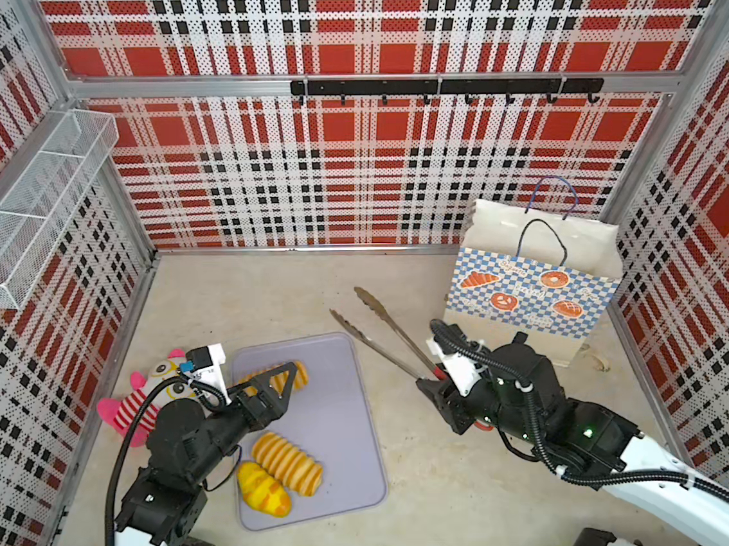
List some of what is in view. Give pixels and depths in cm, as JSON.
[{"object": "white wire mesh basket", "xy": [0, 268], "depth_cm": 69.2}]
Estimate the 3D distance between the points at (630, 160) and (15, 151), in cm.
122.2
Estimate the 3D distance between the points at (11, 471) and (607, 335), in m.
1.20
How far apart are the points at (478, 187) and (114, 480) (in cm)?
96.6
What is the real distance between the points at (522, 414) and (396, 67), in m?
0.69
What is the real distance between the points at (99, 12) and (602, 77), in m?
0.92
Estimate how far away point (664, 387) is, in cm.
101.0
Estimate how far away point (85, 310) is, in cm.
100.2
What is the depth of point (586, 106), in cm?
96.8
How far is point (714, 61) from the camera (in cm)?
85.9
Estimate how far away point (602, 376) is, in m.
0.99
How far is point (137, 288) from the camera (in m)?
1.22
